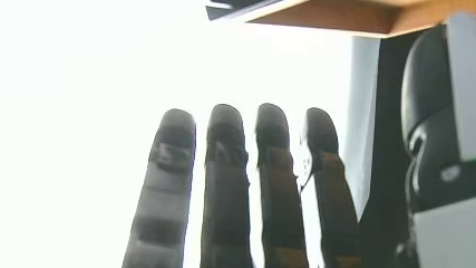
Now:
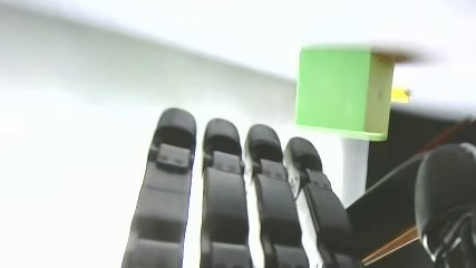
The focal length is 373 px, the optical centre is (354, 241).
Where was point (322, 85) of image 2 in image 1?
out of view
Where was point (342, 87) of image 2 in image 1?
out of view
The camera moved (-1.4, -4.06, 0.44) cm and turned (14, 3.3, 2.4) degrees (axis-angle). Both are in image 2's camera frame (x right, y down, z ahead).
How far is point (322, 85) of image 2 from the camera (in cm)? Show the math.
Match in image 1: out of view, so can't triangulate
Depth by eye: about 28.0 cm
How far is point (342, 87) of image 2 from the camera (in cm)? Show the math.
Match in image 1: out of view, so can't triangulate
Depth by eye: about 27.4 cm
